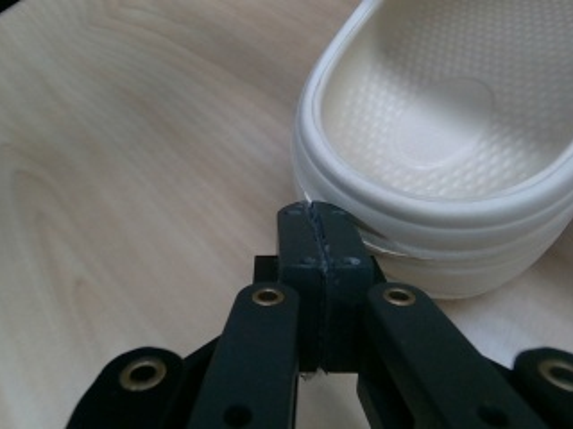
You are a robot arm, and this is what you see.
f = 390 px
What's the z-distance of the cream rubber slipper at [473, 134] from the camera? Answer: 13.4 centimetres
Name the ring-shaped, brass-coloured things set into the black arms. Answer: Metal eyelets or bushings at the joints
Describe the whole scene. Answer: A black two-fingered gripper reaches in from the bottom of the view with its fingertips together. Just beyond it, a white rubber shoe or slipper sits on a light wooden surface, partly cut off by the right edge.
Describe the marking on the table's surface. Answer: The table has a pale wood-grain pattern with curving lines.
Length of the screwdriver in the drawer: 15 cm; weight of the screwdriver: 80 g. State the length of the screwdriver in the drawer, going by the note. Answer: The screwdriver in the drawer is 15 cm long.
